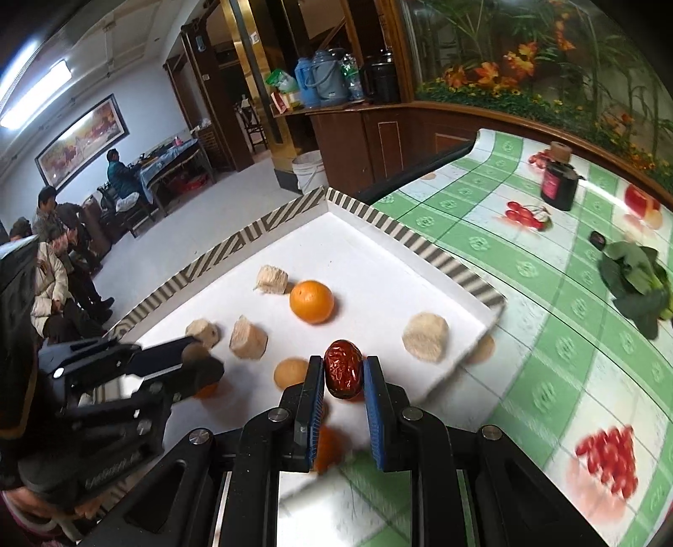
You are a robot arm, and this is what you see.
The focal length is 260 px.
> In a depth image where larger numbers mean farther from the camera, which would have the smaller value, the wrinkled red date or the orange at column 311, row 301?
The wrinkled red date.
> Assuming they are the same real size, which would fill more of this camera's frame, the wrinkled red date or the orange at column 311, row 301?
The wrinkled red date.
